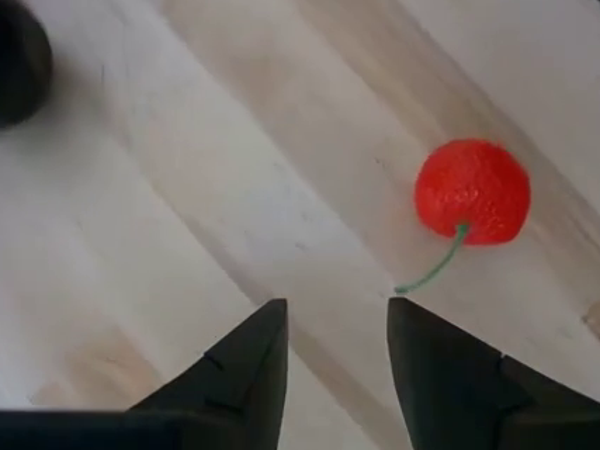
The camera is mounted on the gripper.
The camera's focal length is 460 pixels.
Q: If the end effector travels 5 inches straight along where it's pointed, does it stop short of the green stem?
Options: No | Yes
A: No
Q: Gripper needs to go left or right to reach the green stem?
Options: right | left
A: right
